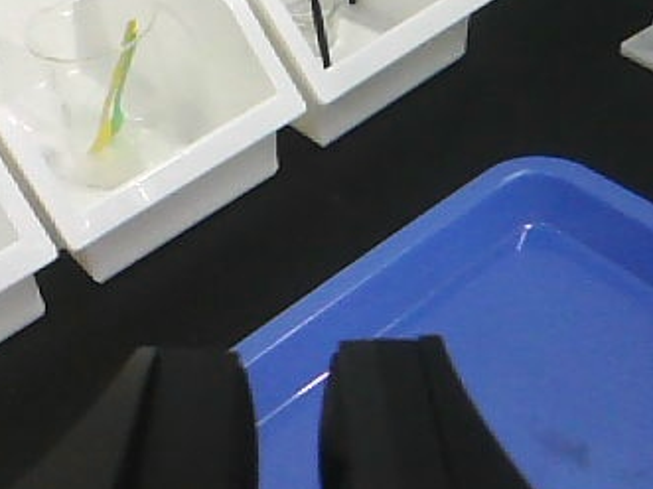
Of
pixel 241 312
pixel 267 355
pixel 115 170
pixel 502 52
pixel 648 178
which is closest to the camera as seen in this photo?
pixel 267 355

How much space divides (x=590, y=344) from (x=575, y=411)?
0.040m

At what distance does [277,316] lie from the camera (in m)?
0.512

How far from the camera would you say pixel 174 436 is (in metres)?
0.098

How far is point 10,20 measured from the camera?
64.2 cm

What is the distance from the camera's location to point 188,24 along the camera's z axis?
0.560 metres

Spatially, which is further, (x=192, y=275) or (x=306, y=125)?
(x=306, y=125)

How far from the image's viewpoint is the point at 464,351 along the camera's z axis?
1.581 feet

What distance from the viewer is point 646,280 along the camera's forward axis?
496 mm

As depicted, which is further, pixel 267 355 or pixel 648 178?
pixel 648 178

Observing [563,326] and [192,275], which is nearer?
[563,326]

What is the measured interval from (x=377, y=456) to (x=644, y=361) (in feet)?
1.311

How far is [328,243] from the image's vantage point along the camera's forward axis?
54.2cm

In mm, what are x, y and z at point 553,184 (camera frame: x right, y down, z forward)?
(120, -32, 519)

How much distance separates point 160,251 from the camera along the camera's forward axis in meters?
0.549

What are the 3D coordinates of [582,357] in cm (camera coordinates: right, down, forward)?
(12.1, 5.3, 47.4)

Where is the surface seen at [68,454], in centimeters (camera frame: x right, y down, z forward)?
(-2.4, 1.9, 9.2)

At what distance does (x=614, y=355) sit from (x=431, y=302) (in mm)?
90

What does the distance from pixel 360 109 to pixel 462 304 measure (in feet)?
0.534

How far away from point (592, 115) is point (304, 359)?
0.254 meters

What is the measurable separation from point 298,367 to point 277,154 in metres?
0.173

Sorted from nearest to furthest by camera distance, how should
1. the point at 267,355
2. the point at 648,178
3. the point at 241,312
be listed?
the point at 267,355, the point at 241,312, the point at 648,178

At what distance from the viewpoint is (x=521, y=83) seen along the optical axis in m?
0.626
